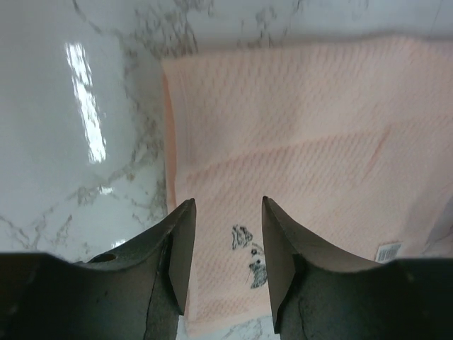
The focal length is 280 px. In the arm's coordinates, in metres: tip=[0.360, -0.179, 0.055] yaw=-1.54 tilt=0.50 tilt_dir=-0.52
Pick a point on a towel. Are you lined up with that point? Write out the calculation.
Towel: pixel (335, 130)
Where the gripper would land: (210, 171)
Error right in the picture ≈ 0.094 m
Error up in the picture ≈ 0.020 m
Picture right, in the arm's axes = (cos(yaw), sin(yaw)) = (cos(-1.54), sin(-1.54)) = (0.031, -1.000)
Picture up, in the arm's axes = (-sin(yaw), cos(yaw)) = (1.000, 0.031)
Move = error right × picture right + error up × picture up = 0.094 × (0.031, -1.000) + 0.020 × (1.000, 0.031) = (0.023, -0.093) m
Target = tip + move = (0.360, -0.179) + (0.023, -0.093) = (0.383, -0.272) m
Length of the move = √(0.023² + (-0.093)²) = 0.096 m
Lined up (within 0.02 m)? 0.096 ≥ 0.02, so no
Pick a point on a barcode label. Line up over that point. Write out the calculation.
Barcode label: pixel (387, 251)
Where the gripper would land: (210, 171)
Error right in the picture ≈ 0.190 m
Error up in the picture ≈ -0.126 m
Picture right, in the arm's axes = (cos(yaw), sin(yaw)) = (cos(-1.54), sin(-1.54)) = (0.031, -1.000)
Picture up, in the arm's axes = (-sin(yaw), cos(yaw)) = (1.000, 0.031)
Move = error right × picture right + error up × picture up = 0.190 × (0.031, -1.000) + (-0.126) × (1.000, 0.031) = (-0.120, -0.194) m
Target = tip + move = (0.360, -0.179) + (-0.120, -0.194) = (0.240, -0.373) m
Length of the move = √((-0.120)² + (-0.194)²) = 0.228 m
Lined up already (within 0.02 m)? 0.228 ≥ 0.02, so no
